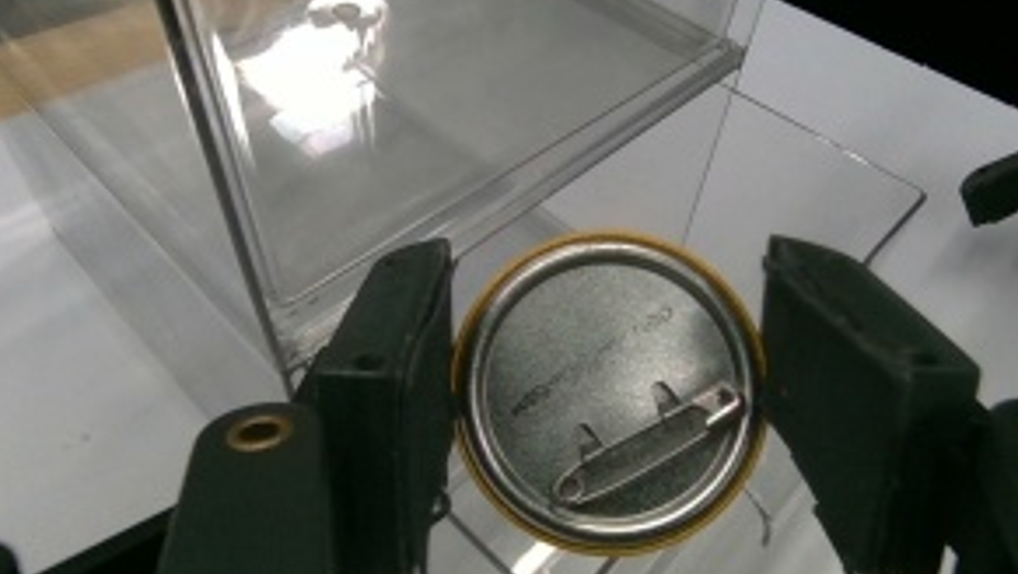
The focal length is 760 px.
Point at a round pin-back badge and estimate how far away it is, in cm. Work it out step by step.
Location: (603, 393)
Opposite edges: (612, 232), (612, 554)
Apparent size = 554 - 232 = 322 px
Real size ≈ 4.2 cm
Distance = focal length · real size / apparent size = 760 · 4.2 / 322 = 9.9 cm
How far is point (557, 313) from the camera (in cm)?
10.4
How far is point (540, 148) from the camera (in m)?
0.17
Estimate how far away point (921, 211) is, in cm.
34.3
